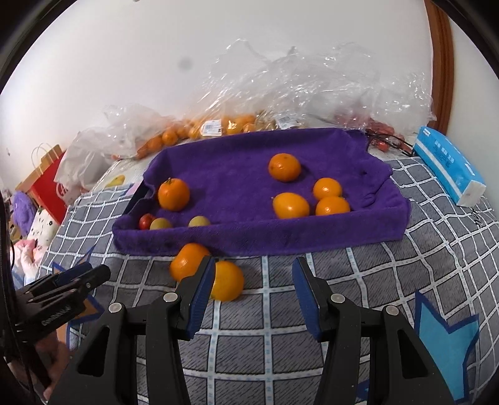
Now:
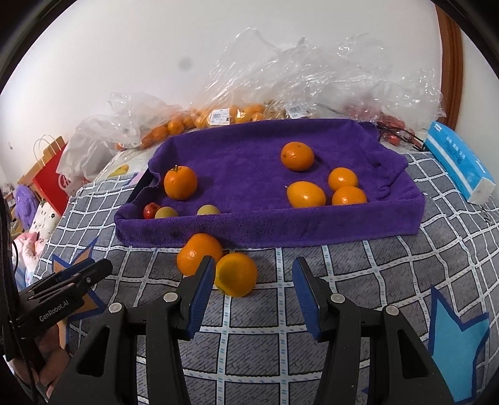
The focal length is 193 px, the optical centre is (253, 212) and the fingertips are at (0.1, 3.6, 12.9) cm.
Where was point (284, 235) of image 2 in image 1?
[270, 244]
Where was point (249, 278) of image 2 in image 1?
[237, 284]
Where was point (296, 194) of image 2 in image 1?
[281, 205]
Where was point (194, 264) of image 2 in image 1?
[186, 272]
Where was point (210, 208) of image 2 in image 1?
[201, 219]
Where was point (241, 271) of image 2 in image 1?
[229, 278]
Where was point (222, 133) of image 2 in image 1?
[214, 145]
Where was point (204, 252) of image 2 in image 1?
[195, 260]
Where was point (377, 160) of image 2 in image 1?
[363, 169]
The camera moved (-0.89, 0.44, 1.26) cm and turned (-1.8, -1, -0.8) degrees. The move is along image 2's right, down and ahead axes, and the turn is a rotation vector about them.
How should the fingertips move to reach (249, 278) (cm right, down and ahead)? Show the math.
Same point in image 1: (237, 284)
Lens distortion: too large to triangulate
Estimated depth ≈ 13.3 cm
Right of the camera ≈ -0.2 cm
Down from the camera ≈ 4.7 cm
From the fingertips = (right, down, depth) − fingertips = (-0.2, 4.7, 13.3) − (0.1, 3.6, 12.9) = (-0.3, 1.1, 0.4) cm
Between the fingers? maybe
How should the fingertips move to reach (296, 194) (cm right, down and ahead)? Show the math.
Same point in image 1: (281, 205)
Lens distortion: too large to triangulate
Estimated depth ≈ 17.8 cm
Right of the camera = (x − centre x) × depth / focal length = (296 − 253) × 17.8 / 193 = 4.0 cm
Down from the camera = (y − centre y) × depth / focal length = (194 − 212) × 17.8 / 193 = -1.7 cm
From the fingertips = (right, down, depth) − fingertips = (4.0, -1.7, 17.8) − (0.1, 3.6, 12.9) = (3.9, -5.3, 4.9) cm
Between the fingers? no
